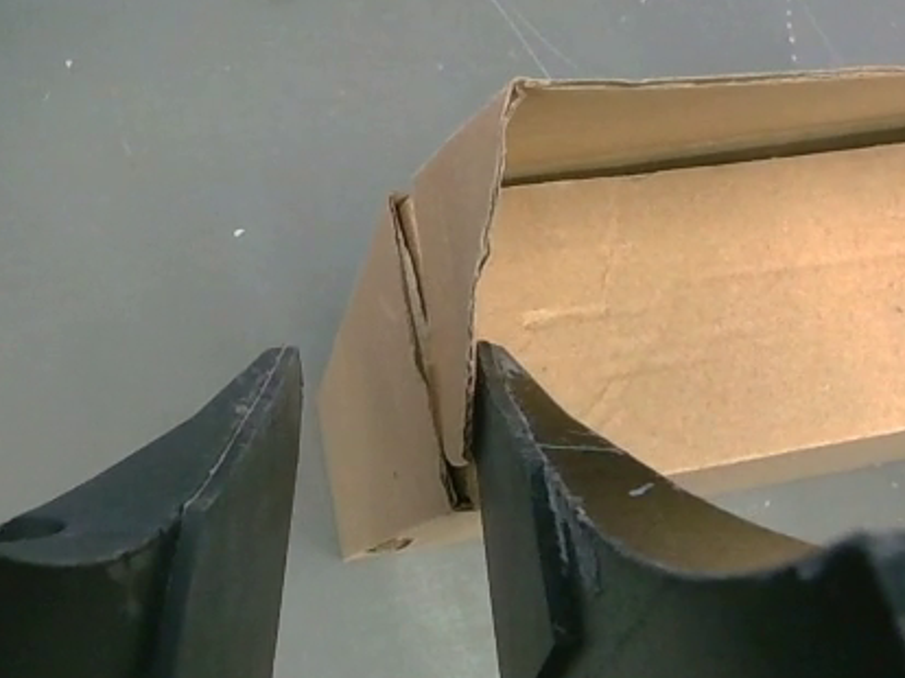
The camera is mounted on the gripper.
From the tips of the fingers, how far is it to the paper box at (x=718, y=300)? approx. 64 mm
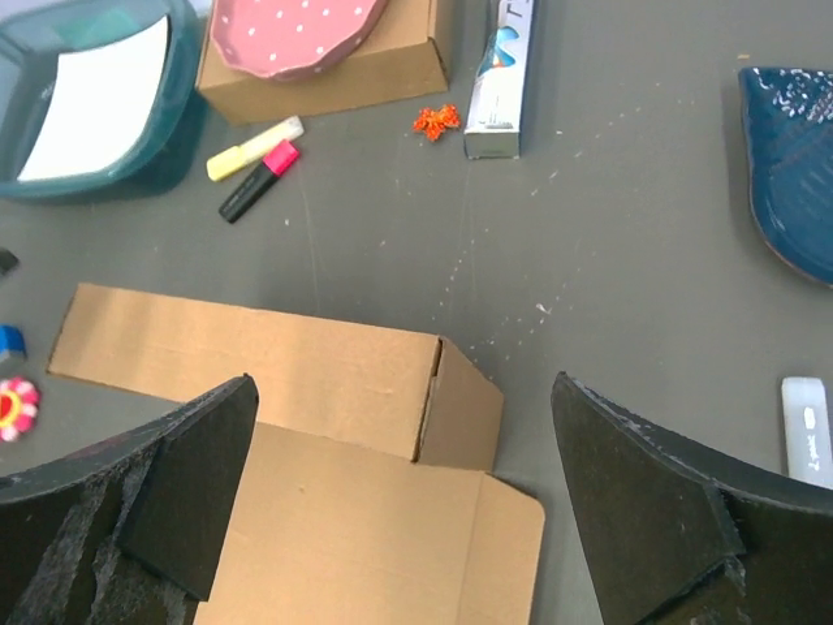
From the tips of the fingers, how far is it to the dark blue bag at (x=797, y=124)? approx. 391 mm
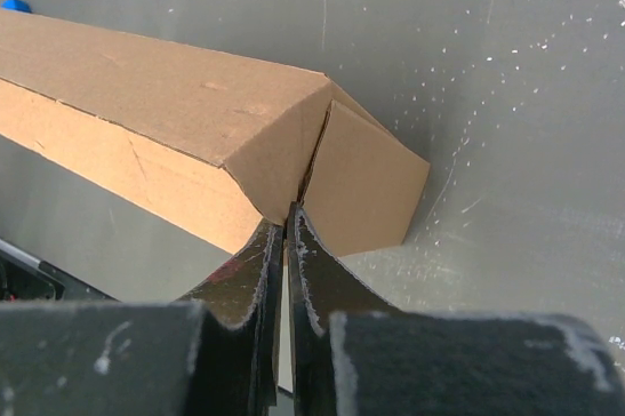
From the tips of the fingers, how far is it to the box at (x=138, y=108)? approx. 65 mm
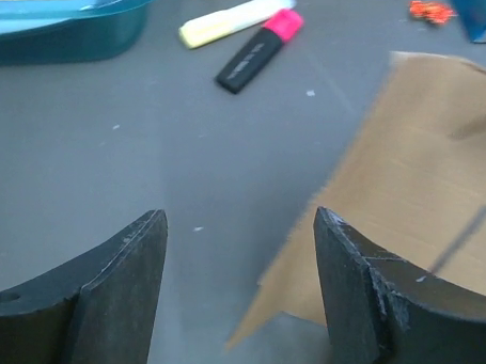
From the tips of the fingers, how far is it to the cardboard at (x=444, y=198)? approx. 126 mm
